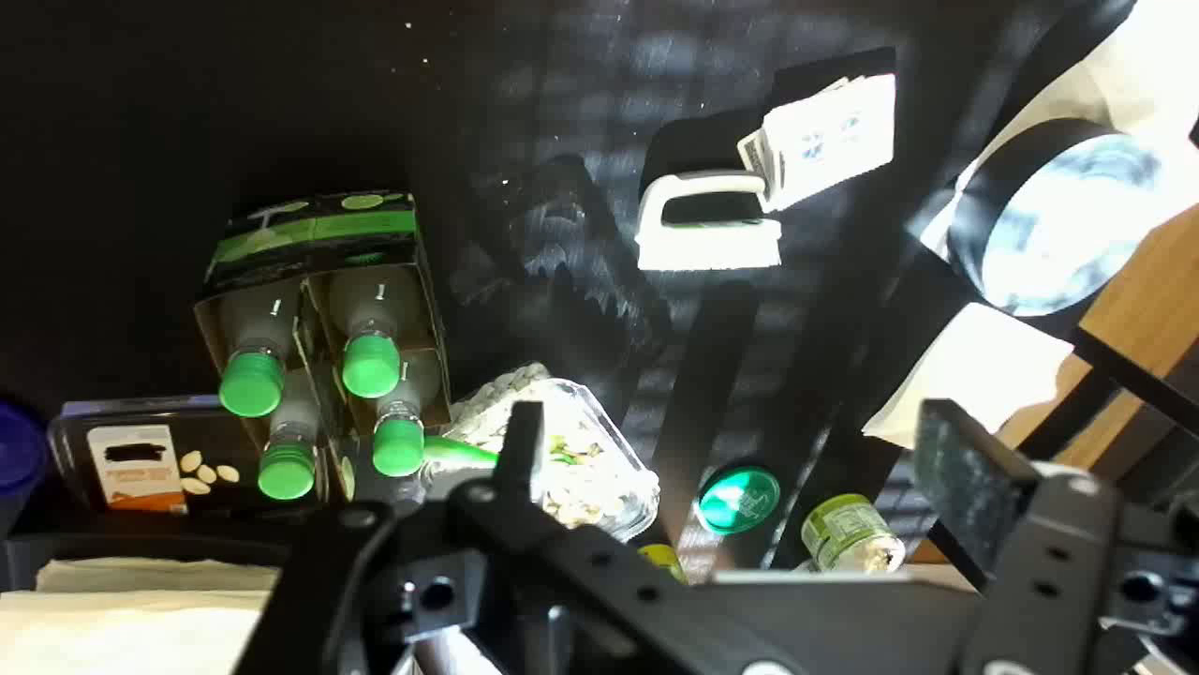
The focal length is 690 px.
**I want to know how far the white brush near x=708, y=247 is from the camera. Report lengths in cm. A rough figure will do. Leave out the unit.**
51

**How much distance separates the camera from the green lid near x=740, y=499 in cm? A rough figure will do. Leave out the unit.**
70

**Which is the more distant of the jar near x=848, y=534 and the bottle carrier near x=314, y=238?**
jar

